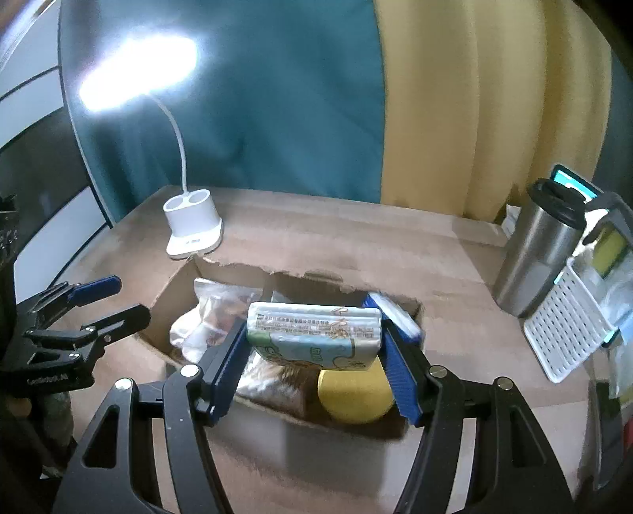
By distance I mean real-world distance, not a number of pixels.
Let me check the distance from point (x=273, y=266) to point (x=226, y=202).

around 24.4 cm

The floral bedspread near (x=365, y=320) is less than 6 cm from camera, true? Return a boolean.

no floral bedspread in this image

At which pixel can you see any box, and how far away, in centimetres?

(x=222, y=273), 26.3 cm

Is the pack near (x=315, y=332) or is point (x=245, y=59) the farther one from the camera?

point (x=245, y=59)

